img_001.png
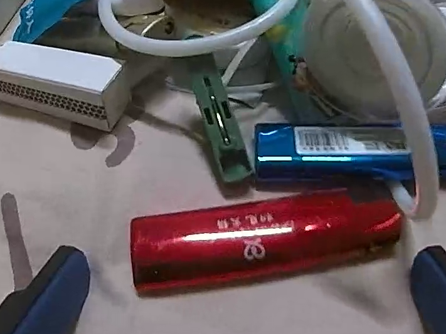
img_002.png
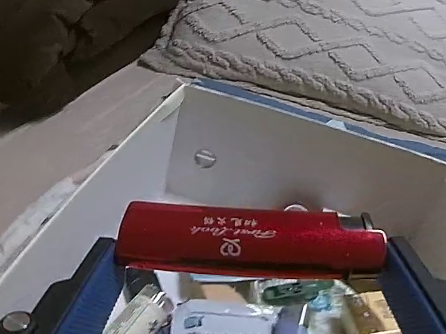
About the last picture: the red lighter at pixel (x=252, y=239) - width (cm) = 2.0
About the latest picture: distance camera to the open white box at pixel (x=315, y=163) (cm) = 33.9
